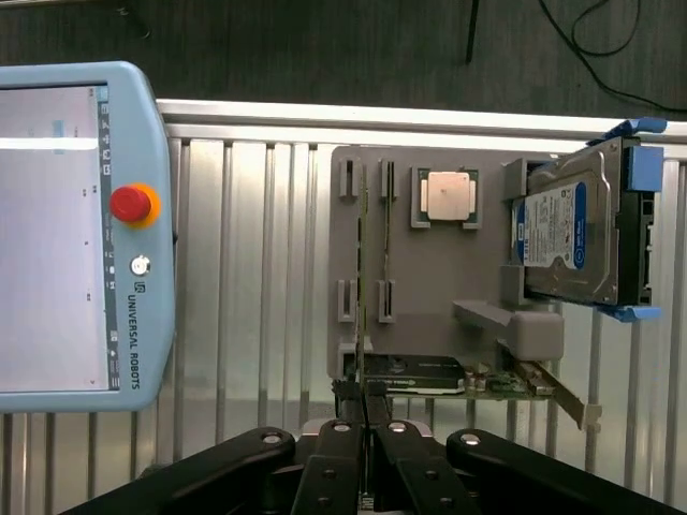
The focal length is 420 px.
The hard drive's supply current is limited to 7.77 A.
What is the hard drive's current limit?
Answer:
7.77 A
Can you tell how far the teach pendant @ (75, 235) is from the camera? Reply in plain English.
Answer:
0.357 m, roughly.
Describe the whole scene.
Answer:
A grey holder with computer parts, including a processor, a hard drive and circuit boards, rests on a ridged metal table. A light blue Universal Robots pendant lies on the left, and black gripper fingers reach in from the bottom. Dark flooring and a black cable are visible at the top.
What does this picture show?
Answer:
A robot gripper is positioned at a grey fixture holding computer components on a metal table, beside a Universal Robots pendant.
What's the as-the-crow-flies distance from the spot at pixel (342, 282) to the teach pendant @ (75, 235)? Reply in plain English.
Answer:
0.233 m or so.
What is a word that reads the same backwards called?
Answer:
A palindrome
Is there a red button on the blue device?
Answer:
Yes, a red button sits on the blue device's frame.
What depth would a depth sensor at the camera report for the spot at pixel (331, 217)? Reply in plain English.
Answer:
That's 0.392 m.
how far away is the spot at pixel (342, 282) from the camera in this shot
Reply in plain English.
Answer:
About 0.386 m.
